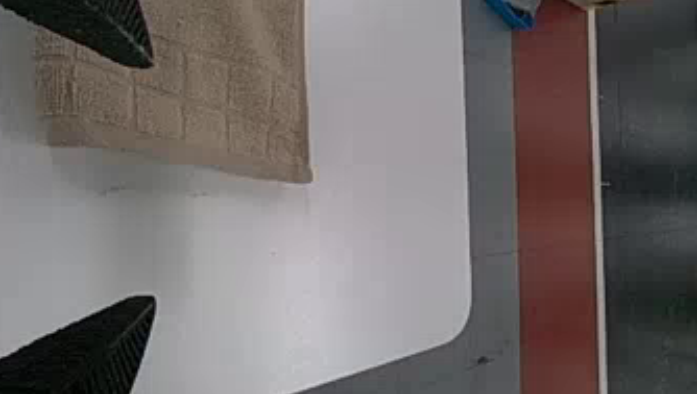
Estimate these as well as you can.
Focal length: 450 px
Q: Does the point at 593,340 lie farther from the camera than the towel at 188,65?
A: Yes
Q: I'd like the distance from the camera to the point at 625,370.
A: Depth: 2.75 metres.
Q: Find the real distance, not the image one, between the towel at 188,65 and the point at 593,340.
A: Straight line: 2.78 metres.
Q: how far away is the point at 238,282 from the camera in this shot
A: Maybe 0.29 metres.
Q: Is the separation between the point at 401,115 and the camera under 0.26 metres?
A: No
Q: How far off is the point at 639,390 from whoever took this picture?
A: I'd estimate 2.87 metres.
